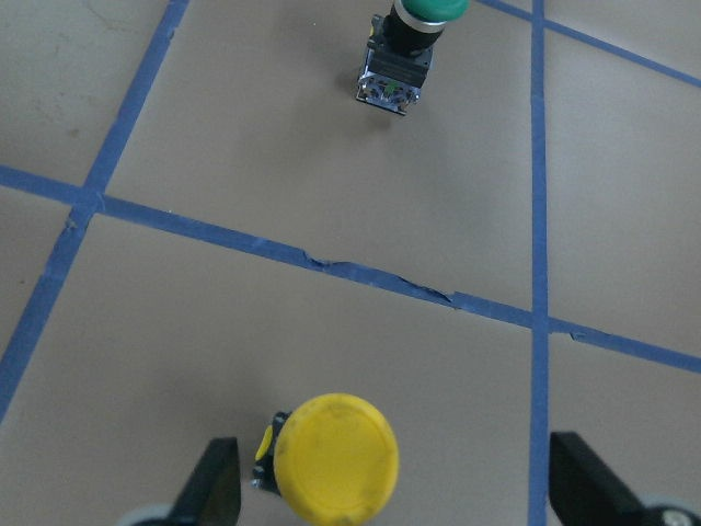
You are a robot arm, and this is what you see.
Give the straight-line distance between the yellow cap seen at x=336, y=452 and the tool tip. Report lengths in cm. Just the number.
2.0
